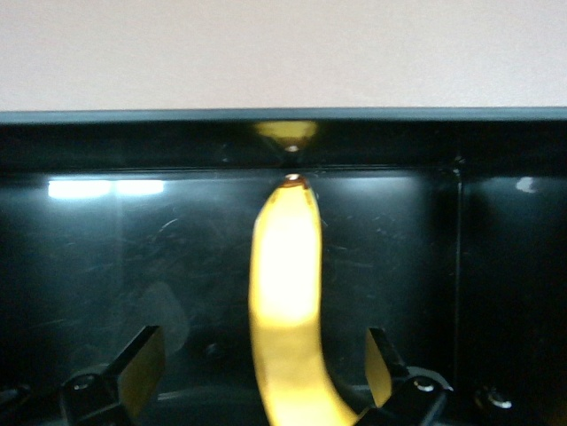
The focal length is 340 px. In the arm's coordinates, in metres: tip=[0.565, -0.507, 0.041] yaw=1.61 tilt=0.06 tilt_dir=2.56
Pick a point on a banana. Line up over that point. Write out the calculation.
Banana: at (284, 284)
Going straight down, the gripper lands at: (265, 341)
Error right in the picture ≈ 0.010 m
Error up in the picture ≈ 0.029 m
Picture right, in the arm's axes = (cos(yaw), sin(yaw)) = (cos(1.61), sin(1.61)) = (-0.039, 0.999)
Picture up, in the arm's axes = (-sin(yaw), cos(yaw)) = (-0.999, -0.039)
Move = error right × picture right + error up × picture up = 0.010 × (-0.039, 0.999) + 0.029 × (-0.999, -0.039) = (-0.029, 0.009) m
New position = tip + move = (0.565, -0.507) + (-0.029, 0.009) = (0.536, -0.498) m
Distance to move = √((-0.029)² + 0.009²) = 0.030 m
Lined up already (within 0.02 m)? 0.030 ≥ 0.02, so no
